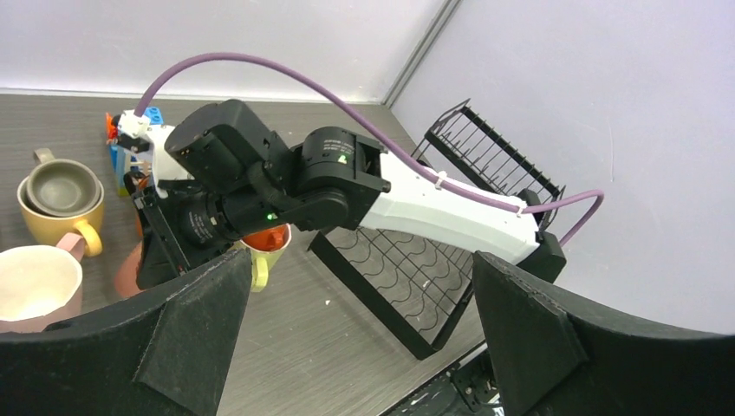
right of the claw: the pink mug at (39, 268)? Return a boolean.
false

How much does the wrist need to advance for the fingertips to be even with the pink mug at (39, 268)?
12.1cm

